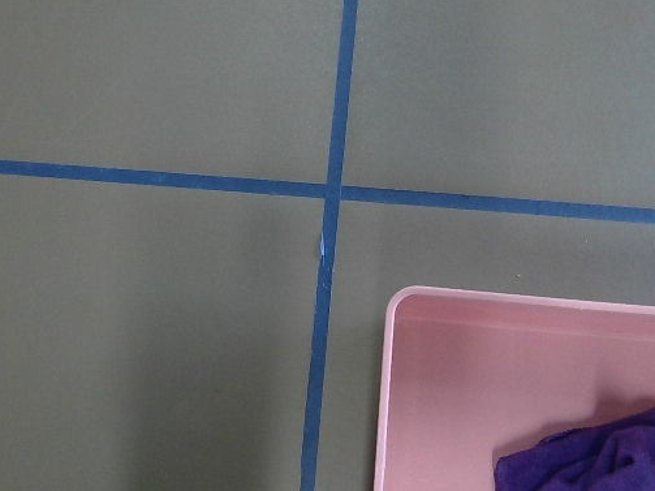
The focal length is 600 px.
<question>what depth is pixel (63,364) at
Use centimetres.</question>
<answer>39.4 cm</answer>
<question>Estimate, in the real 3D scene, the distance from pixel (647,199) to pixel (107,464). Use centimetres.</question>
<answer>39.5 cm</answer>
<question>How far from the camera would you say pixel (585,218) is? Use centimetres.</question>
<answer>40.6 cm</answer>
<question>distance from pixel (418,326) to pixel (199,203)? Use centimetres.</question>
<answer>16.9 cm</answer>
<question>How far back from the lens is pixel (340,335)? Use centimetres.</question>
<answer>39.5 cm</answer>
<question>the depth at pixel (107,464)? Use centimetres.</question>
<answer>38.3 cm</answer>
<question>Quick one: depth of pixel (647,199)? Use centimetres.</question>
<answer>40.7 cm</answer>
